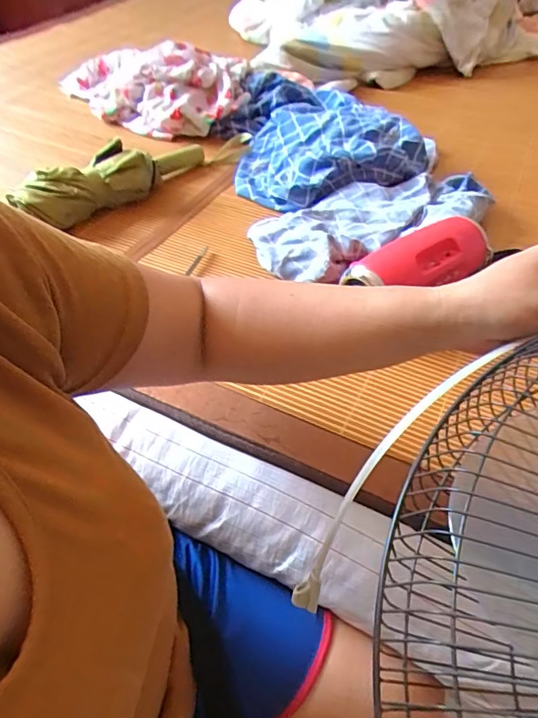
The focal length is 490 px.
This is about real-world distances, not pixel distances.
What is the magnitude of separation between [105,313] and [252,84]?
35.04 inches

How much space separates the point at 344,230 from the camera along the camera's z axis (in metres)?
0.686

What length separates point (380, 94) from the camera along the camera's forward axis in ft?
3.615

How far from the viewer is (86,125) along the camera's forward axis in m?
0.973

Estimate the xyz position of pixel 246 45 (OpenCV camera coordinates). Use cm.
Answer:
(-6.3, -86.9, 135.7)

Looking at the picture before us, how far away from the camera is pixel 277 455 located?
47.0 cm

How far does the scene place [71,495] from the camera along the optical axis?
248 mm

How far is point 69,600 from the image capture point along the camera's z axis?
0.785 ft

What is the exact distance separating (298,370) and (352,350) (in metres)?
0.048

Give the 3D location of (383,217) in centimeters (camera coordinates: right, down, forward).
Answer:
(16.0, -19.8, 68.4)

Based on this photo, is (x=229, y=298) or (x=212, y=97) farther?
(x=212, y=97)

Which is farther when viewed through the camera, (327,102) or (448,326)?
(327,102)

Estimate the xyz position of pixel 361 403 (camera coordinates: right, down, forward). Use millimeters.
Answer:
(89, 43, 470)

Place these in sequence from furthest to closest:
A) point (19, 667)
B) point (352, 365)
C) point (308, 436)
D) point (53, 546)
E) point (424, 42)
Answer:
point (424, 42)
point (308, 436)
point (352, 365)
point (53, 546)
point (19, 667)

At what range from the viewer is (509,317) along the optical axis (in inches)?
12.37

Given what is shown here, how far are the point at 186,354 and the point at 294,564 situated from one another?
0.225m

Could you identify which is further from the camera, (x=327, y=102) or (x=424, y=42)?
(x=424, y=42)

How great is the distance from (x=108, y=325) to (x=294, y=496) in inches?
9.89

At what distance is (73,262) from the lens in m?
0.284

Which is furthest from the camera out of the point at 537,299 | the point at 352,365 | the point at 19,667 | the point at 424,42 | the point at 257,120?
the point at 424,42

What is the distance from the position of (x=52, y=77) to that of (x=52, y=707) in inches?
49.41

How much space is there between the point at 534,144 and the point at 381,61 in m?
0.449

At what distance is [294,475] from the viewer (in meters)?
0.462
